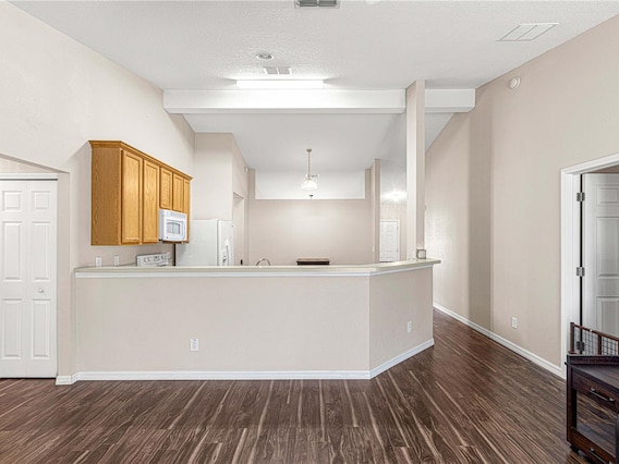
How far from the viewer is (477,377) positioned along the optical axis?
3.93m

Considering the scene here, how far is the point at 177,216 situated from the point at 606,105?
15.4ft

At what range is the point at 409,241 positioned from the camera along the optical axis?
538cm

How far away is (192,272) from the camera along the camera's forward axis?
3872 mm

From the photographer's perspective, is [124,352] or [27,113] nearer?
[27,113]

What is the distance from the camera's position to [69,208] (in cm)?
377

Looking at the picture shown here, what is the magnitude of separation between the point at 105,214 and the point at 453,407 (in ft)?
11.8

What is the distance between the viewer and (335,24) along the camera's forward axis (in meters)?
3.64

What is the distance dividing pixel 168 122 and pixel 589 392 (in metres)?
5.50

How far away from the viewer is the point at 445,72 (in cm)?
482

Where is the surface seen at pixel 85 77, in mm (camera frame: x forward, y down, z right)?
(3997, -1500, -2176)

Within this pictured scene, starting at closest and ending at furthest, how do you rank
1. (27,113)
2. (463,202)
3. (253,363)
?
(27,113)
(253,363)
(463,202)

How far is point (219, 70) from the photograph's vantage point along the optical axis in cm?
476

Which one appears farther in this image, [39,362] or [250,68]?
[250,68]

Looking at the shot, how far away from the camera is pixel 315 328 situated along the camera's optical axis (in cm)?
388

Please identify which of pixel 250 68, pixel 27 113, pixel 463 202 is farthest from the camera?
pixel 463 202

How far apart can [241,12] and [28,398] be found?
12.2ft

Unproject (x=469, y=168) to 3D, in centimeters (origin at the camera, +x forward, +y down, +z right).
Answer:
(601, -94, 235)

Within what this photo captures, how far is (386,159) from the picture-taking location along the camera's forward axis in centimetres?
904

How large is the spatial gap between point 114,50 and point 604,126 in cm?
460

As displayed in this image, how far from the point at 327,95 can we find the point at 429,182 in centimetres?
347

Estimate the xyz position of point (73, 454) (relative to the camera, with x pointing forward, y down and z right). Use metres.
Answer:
(2.59, 1.40, -1.48)
